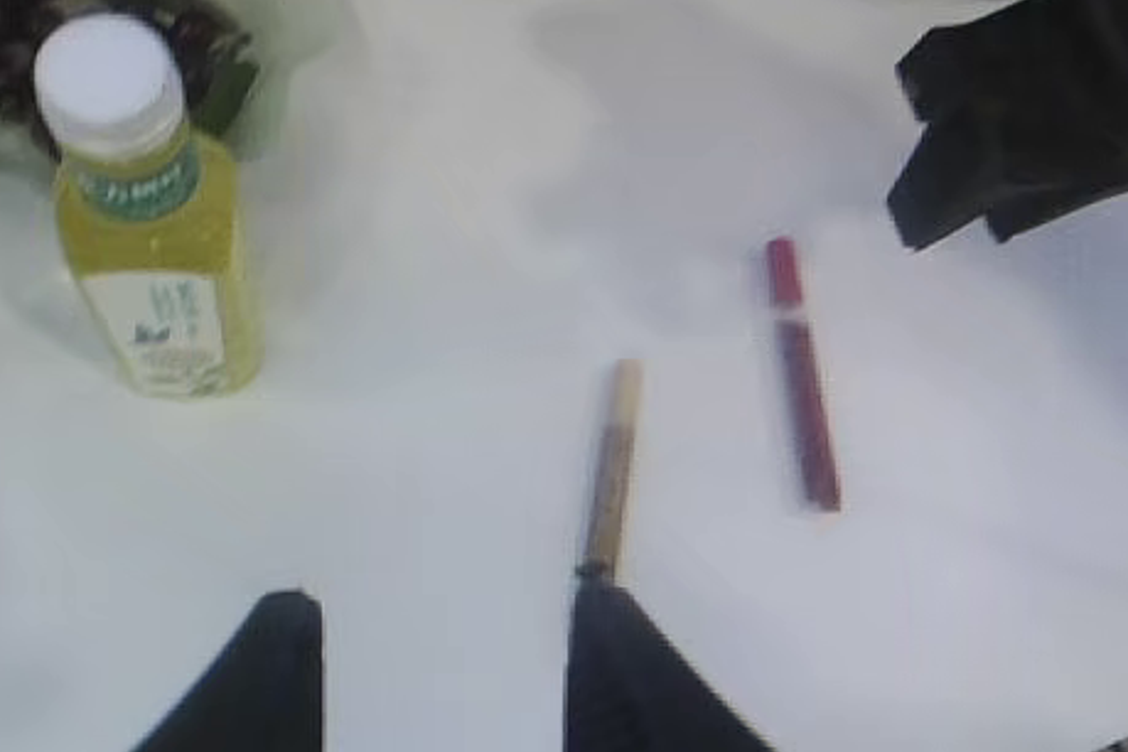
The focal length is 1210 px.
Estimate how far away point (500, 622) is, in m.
0.495
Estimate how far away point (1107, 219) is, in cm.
58.6
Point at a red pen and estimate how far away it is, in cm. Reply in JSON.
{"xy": [797, 347], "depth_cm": 54.4}
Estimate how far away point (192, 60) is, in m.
0.518
